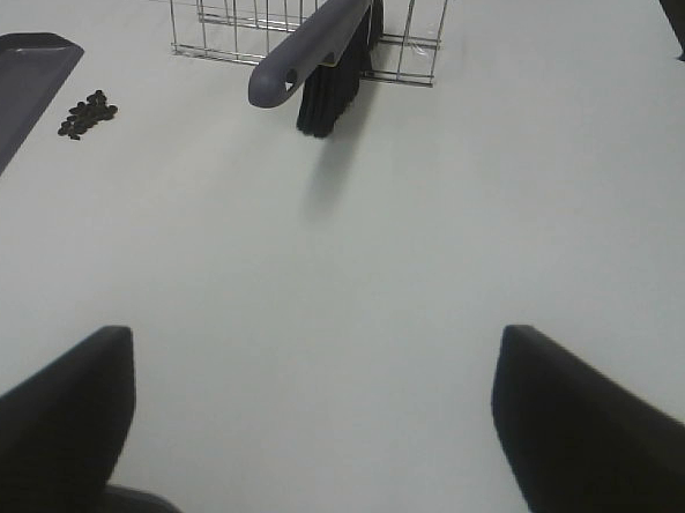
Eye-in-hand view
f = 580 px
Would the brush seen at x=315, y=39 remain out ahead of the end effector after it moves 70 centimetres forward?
no

